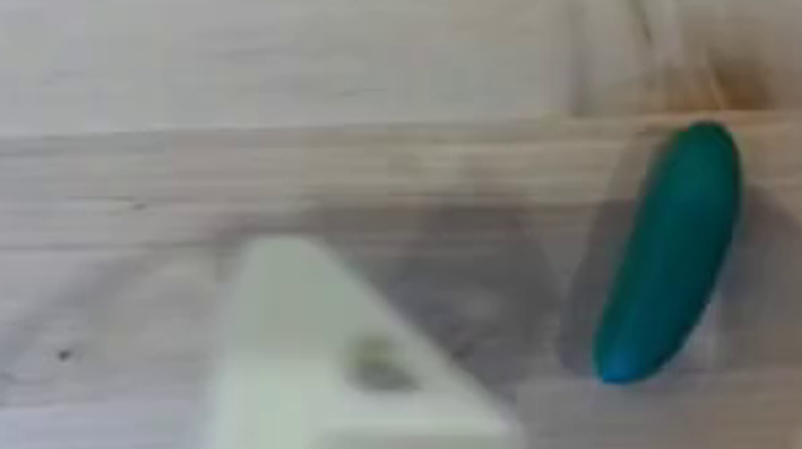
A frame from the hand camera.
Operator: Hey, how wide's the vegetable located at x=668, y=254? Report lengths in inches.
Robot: about 1.1 inches
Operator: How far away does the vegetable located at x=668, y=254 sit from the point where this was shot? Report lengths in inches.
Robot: about 12.2 inches
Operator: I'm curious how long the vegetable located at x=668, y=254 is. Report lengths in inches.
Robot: about 3.4 inches
